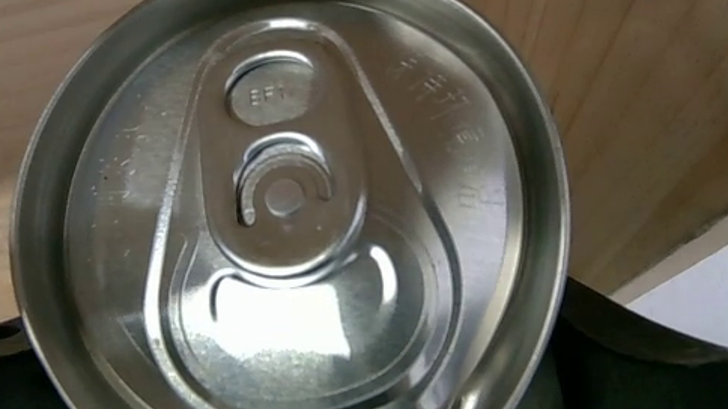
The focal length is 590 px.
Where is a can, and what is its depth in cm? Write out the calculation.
Position in the image: (289, 241)
Edges: (15, 200), (564, 269)
Size in the image = √((564 − 15)² + (269 − 200)²) = 553 px
True size ≈ 7.8 cm
Depth = focal length × true size ÷ size in the image = 590 × 7.8 ÷ 553 = 8.3 cm
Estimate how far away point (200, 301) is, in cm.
7.9
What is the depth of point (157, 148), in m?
0.088
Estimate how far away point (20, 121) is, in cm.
23.4
